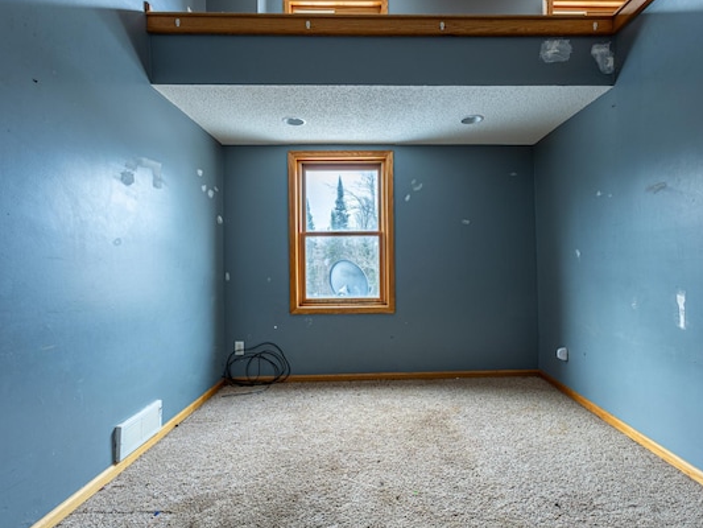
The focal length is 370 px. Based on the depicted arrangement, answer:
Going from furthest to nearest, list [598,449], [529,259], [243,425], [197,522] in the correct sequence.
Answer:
[529,259] > [243,425] > [598,449] > [197,522]

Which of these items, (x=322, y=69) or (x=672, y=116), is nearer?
(x=672, y=116)

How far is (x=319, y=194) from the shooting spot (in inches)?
135

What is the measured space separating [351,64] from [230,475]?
2.26 meters

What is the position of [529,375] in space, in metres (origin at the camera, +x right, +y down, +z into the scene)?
(1.56, 0.97, 3.13)

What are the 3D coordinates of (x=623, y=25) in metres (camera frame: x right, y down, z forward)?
(1.53, -1.34, 1.98)

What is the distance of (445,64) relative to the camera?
213cm

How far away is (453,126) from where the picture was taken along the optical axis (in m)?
2.77

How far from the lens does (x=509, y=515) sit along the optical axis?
1398mm

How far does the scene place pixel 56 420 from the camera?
1.51 meters

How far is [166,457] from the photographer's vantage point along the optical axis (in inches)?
79.2

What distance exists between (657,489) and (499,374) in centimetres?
166

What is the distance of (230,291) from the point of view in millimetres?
3295

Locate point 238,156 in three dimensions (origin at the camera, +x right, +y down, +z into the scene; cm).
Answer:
(-97, -93, 331)

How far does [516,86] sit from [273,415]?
2586 mm

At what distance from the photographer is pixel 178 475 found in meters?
1.83

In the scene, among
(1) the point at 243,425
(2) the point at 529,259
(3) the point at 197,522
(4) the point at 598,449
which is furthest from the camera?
(2) the point at 529,259

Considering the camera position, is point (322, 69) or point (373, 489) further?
point (322, 69)

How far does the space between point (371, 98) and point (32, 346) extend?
205 cm

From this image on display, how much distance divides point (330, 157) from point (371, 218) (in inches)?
25.2

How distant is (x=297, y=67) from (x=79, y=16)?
3.21 feet

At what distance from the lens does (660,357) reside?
5.79 ft
